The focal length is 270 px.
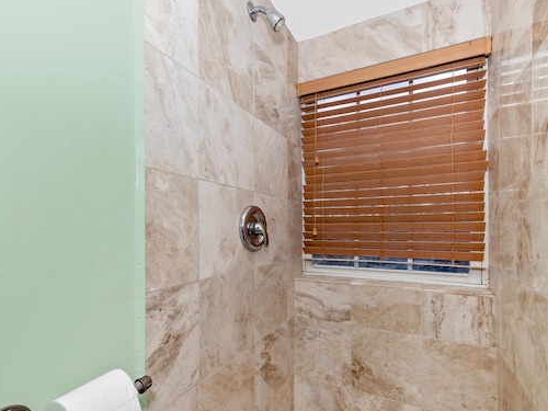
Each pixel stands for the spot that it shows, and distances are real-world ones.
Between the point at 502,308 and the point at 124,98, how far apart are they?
1429 millimetres

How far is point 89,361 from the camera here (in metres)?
0.59

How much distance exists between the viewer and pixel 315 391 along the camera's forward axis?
1405 millimetres

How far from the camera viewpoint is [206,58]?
0.97 metres

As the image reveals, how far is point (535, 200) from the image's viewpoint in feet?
2.35

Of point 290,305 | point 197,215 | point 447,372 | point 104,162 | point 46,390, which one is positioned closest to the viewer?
point 46,390

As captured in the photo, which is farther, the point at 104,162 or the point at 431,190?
the point at 431,190

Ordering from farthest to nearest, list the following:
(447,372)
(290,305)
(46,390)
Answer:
(290,305) > (447,372) > (46,390)

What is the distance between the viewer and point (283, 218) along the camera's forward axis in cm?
145

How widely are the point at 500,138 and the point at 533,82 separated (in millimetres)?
357

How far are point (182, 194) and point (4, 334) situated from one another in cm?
47

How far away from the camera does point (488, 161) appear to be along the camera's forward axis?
1209 millimetres

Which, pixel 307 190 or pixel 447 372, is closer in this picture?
pixel 447 372

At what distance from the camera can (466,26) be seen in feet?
4.16

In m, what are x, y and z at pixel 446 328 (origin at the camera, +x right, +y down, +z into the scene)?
(0.78, 0.55, 1.13)

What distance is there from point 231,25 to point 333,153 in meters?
0.78

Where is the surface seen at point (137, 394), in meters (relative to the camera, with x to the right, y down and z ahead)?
(-0.29, 0.41, 0.58)

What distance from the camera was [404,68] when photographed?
137cm

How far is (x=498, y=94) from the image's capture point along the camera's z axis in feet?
3.59

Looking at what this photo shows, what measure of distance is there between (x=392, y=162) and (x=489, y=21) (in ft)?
2.35

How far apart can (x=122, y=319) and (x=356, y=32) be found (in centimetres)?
168

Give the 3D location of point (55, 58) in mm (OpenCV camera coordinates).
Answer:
(-414, -277, 582)

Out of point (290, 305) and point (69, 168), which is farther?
point (290, 305)
